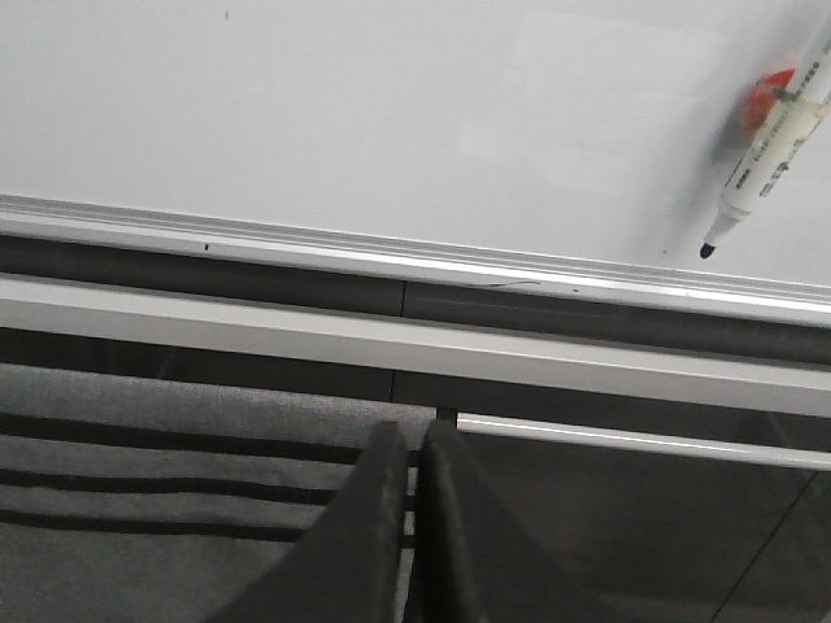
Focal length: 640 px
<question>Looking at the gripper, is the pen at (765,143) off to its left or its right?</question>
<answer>right</answer>
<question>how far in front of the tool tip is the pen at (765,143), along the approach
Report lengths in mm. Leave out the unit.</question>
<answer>135</answer>
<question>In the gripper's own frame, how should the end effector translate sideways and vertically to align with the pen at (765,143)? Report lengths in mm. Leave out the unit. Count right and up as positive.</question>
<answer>127, 38</answer>
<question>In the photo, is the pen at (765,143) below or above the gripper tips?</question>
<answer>above</answer>
